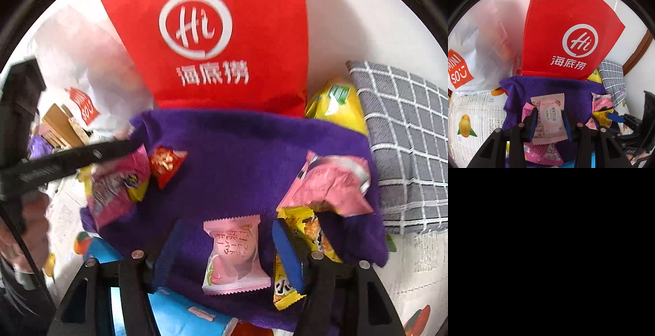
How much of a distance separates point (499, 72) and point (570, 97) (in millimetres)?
201

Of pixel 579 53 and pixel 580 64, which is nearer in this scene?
pixel 579 53

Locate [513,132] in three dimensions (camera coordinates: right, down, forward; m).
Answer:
(-0.035, 0.041, 0.063)

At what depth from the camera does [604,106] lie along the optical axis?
0.680 ft

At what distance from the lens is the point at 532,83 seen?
19.9 centimetres

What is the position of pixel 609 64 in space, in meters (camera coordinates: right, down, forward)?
(0.308, -0.129, 0.310)

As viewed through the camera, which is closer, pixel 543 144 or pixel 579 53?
pixel 543 144

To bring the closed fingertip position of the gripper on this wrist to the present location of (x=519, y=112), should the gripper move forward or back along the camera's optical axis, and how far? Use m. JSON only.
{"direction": "forward", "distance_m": 0.029}

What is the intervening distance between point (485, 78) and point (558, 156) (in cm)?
19.1

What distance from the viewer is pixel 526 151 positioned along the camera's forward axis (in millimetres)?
87

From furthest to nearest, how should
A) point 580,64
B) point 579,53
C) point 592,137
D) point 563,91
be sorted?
point 563,91
point 580,64
point 579,53
point 592,137

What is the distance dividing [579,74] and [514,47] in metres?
0.220

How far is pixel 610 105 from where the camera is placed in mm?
208

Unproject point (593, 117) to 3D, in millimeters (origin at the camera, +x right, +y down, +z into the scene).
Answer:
(140, 87, 217)

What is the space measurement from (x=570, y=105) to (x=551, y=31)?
0.618 feet

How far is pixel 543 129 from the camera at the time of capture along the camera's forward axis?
0.315 ft

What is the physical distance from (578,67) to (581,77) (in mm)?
50

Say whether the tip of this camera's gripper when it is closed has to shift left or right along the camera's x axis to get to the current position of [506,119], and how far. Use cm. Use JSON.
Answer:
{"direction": "left", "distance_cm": 7.7}

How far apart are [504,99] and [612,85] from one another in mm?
428

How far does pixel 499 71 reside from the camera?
0.474 ft

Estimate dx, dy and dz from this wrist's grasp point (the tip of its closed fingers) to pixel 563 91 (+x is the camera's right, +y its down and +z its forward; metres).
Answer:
(0.041, -0.030, 0.105)

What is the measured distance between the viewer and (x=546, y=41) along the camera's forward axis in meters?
0.127

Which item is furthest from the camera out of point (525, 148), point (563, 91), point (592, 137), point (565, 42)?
point (563, 91)

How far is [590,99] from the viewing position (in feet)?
0.822

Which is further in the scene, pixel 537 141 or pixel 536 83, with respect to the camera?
pixel 536 83

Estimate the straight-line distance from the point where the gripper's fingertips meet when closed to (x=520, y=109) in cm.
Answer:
7.6

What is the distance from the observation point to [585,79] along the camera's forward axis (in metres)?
0.260
